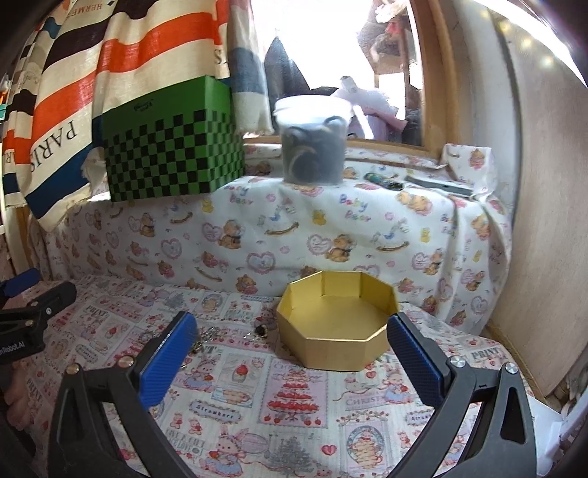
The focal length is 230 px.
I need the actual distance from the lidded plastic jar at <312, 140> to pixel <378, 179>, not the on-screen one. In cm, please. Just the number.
10.5
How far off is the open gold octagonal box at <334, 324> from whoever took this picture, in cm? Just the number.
23.8
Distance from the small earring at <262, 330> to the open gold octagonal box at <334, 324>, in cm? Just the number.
8.1
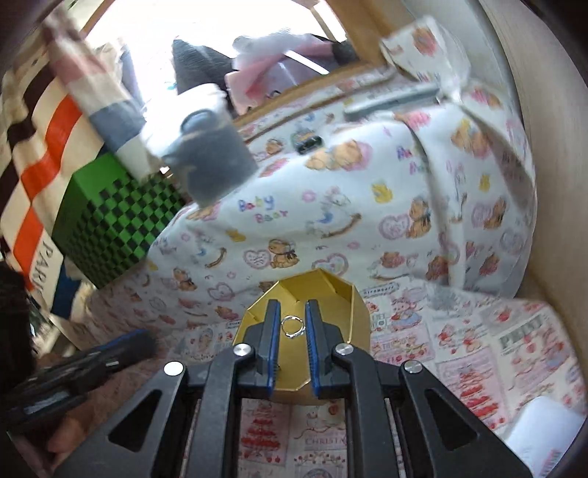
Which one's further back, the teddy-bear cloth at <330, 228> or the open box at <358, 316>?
teddy-bear cloth
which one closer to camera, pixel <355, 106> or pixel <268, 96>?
pixel <355, 106>
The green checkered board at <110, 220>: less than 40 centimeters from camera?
Yes.
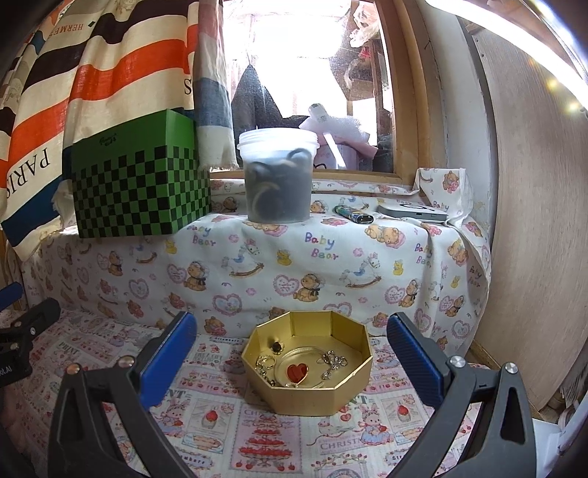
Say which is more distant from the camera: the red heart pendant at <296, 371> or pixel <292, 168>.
pixel <292, 168>
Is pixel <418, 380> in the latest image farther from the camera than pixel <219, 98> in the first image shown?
No.
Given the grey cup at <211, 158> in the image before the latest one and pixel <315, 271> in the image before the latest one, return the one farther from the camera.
pixel <315, 271> in the image before the latest one
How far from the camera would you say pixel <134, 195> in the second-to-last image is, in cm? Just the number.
22.2
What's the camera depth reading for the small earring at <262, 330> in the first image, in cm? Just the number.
23.4
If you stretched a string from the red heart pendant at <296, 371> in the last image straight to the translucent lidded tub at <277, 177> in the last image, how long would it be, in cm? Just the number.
20.1
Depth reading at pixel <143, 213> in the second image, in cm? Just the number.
23.0
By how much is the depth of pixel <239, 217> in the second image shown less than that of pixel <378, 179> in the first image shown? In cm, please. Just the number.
8.7
